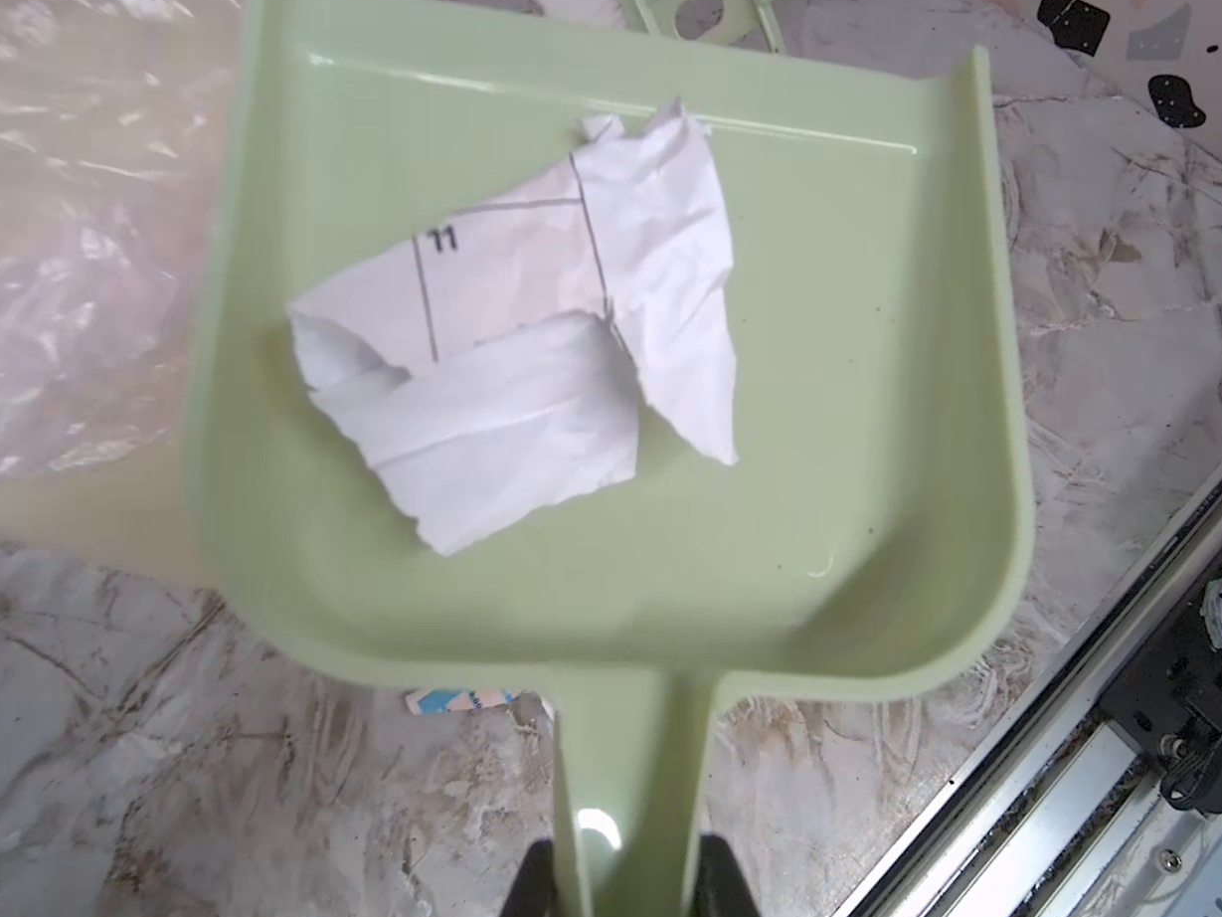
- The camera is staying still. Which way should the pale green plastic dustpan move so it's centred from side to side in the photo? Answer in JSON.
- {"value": "left"}
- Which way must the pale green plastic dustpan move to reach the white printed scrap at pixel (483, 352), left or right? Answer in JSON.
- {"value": "left"}
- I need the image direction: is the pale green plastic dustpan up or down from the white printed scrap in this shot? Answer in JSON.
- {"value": "down"}
